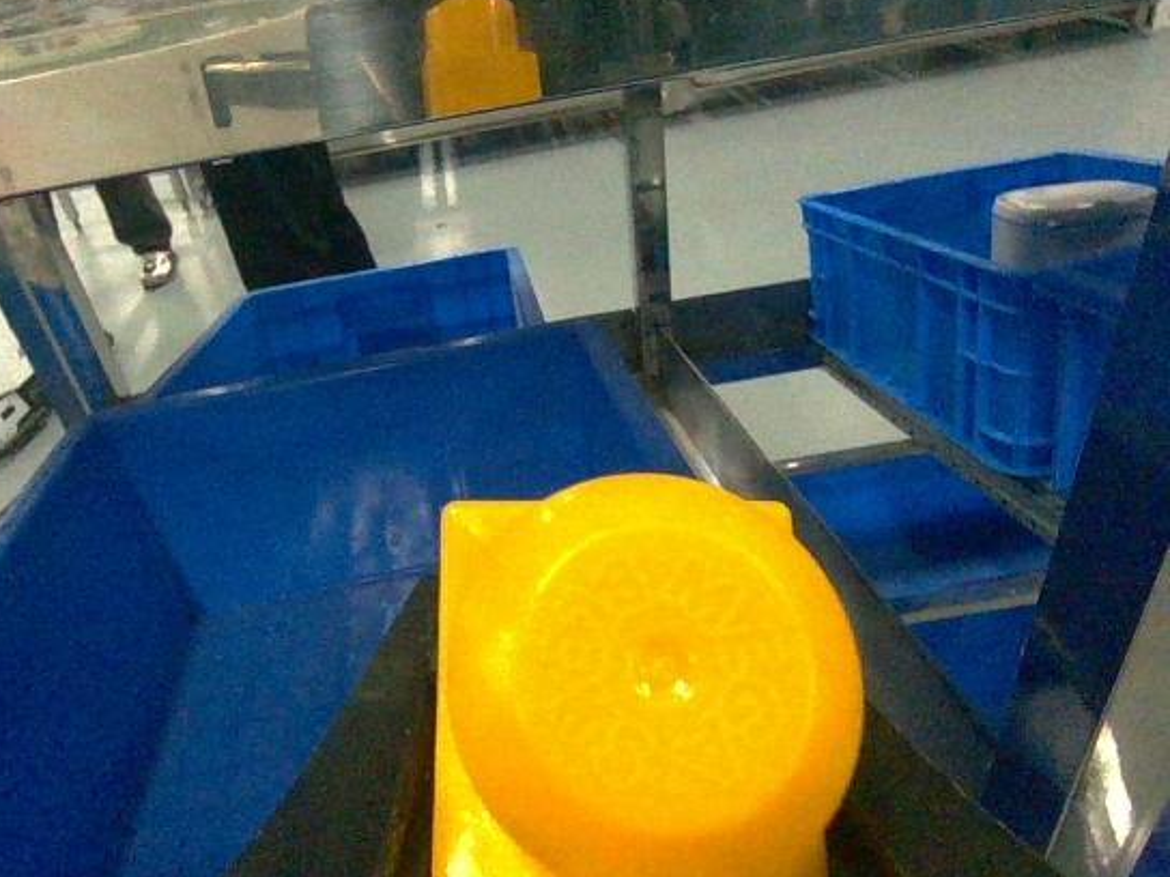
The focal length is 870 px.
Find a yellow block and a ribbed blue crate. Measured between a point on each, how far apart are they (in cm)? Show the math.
Yellow block: at (644, 697), depth ≈ 6.0 cm
Ribbed blue crate: at (932, 310), depth ≈ 70.9 cm
Offset across the image ≈ 36.4 cm
Depth offset = 70.9 - 6.0 = 64.9 cm
Straight-line distance = √(offset across the image² + depth offset²) = √(36.4² + 64.9²) = 74.4 cm
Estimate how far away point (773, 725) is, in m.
0.058
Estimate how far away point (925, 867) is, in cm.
6.1
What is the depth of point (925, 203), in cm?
94.8
